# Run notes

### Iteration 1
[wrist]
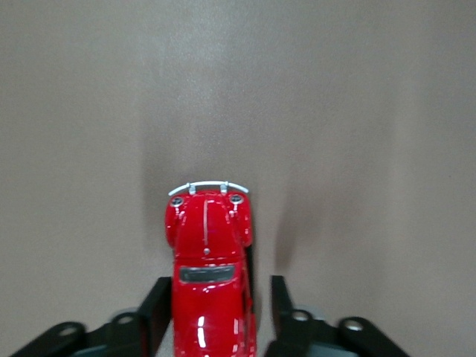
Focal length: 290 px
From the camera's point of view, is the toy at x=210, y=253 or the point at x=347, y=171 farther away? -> point at x=347, y=171

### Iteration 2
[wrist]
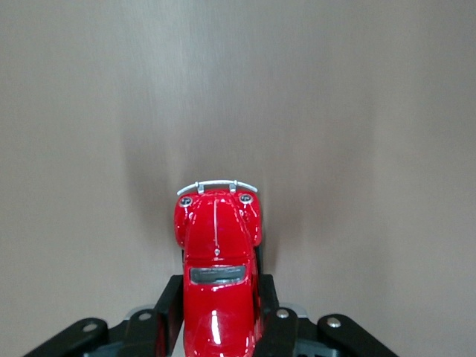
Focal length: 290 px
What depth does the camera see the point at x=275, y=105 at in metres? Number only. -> 0.159
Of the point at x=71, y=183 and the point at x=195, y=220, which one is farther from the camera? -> point at x=71, y=183
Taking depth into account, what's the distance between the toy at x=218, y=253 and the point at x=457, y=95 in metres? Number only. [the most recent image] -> 0.158
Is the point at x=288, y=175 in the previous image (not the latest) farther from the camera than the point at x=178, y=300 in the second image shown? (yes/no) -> yes
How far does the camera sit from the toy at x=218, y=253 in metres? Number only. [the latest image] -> 0.135
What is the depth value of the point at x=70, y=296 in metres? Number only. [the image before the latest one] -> 0.169
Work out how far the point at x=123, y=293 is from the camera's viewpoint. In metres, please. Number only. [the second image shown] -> 0.168
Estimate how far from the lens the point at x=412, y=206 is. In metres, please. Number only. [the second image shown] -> 0.167
